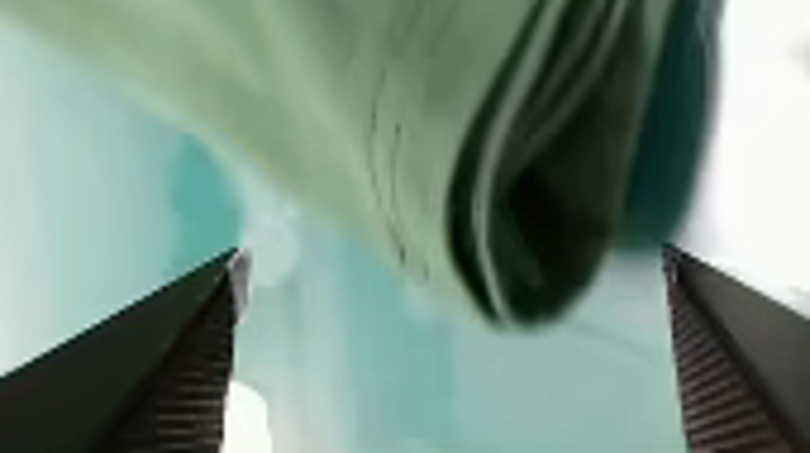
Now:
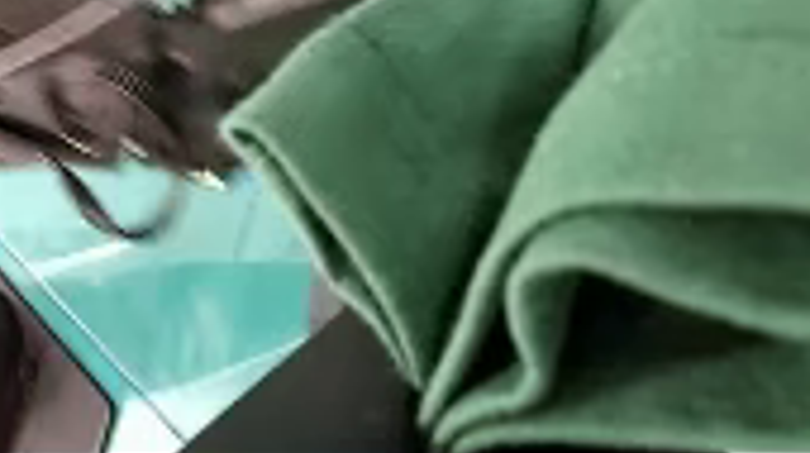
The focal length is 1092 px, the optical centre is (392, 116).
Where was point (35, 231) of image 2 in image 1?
out of view
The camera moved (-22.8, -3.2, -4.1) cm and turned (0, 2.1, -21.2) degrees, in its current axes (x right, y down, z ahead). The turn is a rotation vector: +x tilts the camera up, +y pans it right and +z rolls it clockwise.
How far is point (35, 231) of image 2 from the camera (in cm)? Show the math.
Match in image 1: out of view, so can't triangulate
Depth by eye ≈ 67.9 cm
